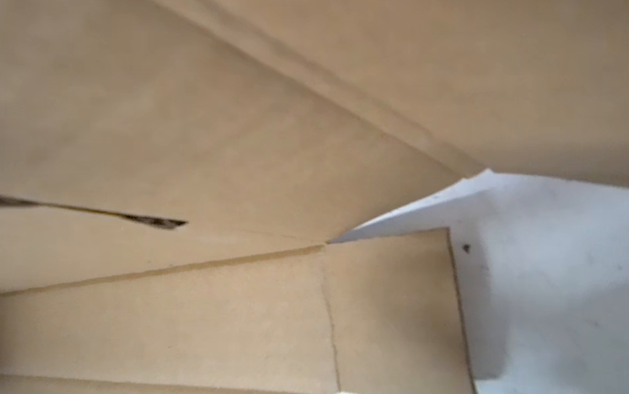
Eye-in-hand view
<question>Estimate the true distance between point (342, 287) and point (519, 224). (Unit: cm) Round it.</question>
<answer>6 cm</answer>
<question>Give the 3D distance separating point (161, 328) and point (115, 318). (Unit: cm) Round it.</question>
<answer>4 cm</answer>
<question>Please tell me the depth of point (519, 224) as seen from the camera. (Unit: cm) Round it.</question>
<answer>11 cm</answer>
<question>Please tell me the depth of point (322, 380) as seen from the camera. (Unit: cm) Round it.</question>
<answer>15 cm</answer>
